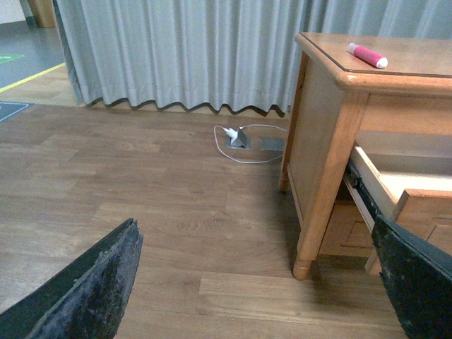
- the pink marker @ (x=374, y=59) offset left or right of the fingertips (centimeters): 20.9 right
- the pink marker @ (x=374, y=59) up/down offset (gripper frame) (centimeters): 0.7 up
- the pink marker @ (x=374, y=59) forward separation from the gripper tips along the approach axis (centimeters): 35.8
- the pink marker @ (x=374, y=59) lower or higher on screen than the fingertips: higher
